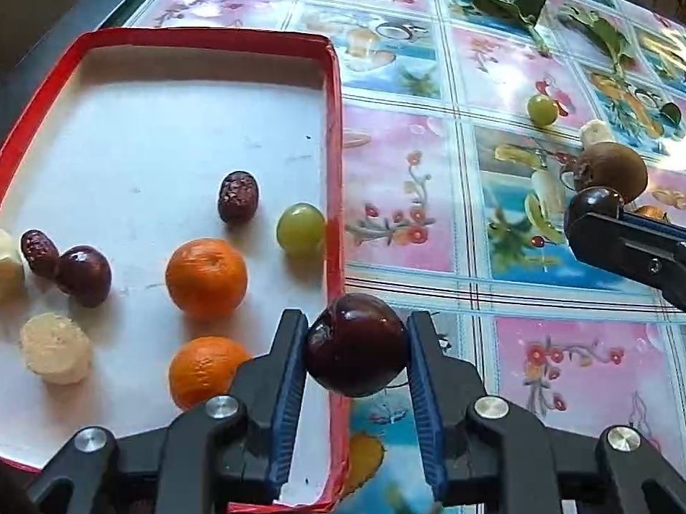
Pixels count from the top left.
how wide would u say the dark red plum is
Use centimetres. A rough figure will do. Format: JSON
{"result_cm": 3}
From this vantage point, how far off is the red tray? Use centimetres. A rough figure will do. Format: JSON
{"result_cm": 20}
depth check: the dark red plum vs the green grape, which is farther
Format: JSON
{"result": "green grape"}
Tell me if the green grape is wider than 1 centimetre. Format: JSON
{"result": true}
